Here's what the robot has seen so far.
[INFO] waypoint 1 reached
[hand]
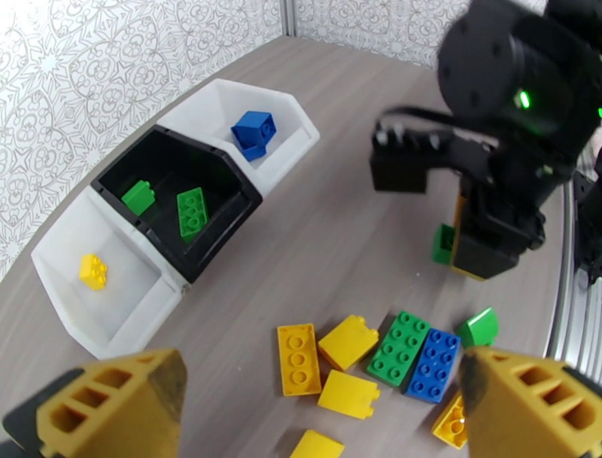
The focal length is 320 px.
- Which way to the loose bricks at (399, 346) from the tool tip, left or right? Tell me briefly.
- Should be right.
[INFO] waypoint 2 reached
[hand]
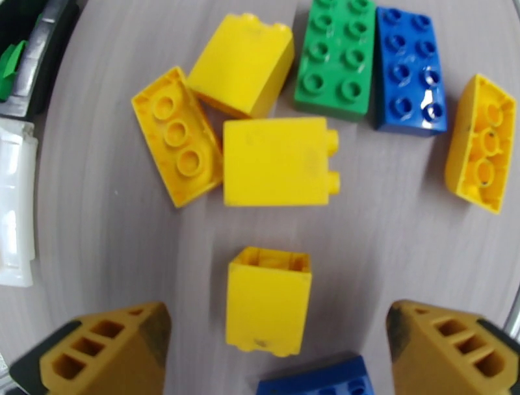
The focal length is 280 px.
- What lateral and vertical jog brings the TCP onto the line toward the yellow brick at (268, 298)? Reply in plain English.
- 0.3 centimeters left and 0.1 centimeters up in the gripper's own frame.
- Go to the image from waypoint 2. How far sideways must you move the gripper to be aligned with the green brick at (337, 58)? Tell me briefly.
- Close to 2.6 centimeters right.
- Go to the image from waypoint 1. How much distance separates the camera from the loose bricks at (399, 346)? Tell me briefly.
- Approximately 24.4 centimeters.
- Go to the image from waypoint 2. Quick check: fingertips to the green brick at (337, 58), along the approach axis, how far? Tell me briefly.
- The green brick at (337, 58): 6.1 centimeters.
